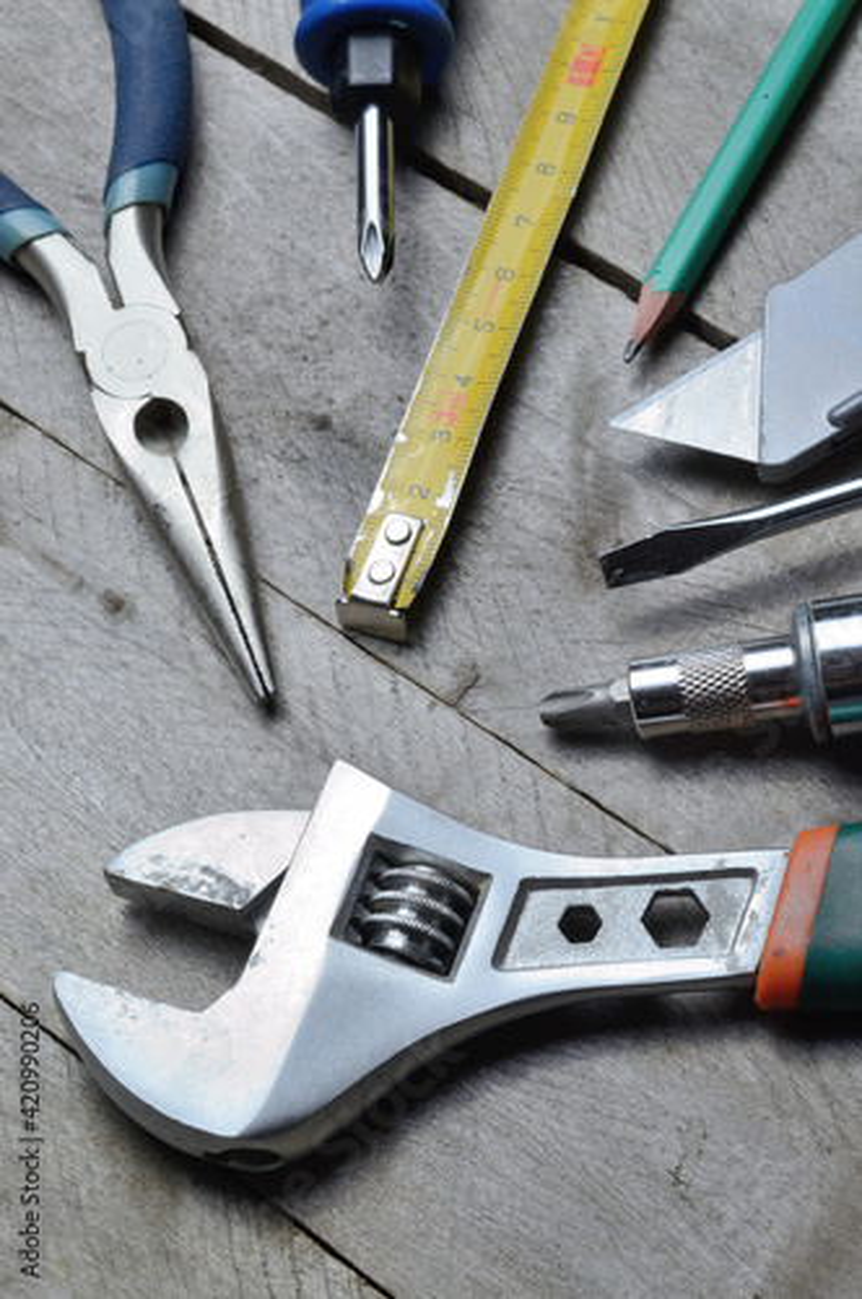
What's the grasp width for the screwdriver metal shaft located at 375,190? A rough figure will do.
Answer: 6 mm.
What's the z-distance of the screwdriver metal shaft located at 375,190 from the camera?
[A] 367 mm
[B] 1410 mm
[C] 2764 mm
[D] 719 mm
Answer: A
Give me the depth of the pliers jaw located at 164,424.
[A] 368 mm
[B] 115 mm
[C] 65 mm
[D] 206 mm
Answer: A
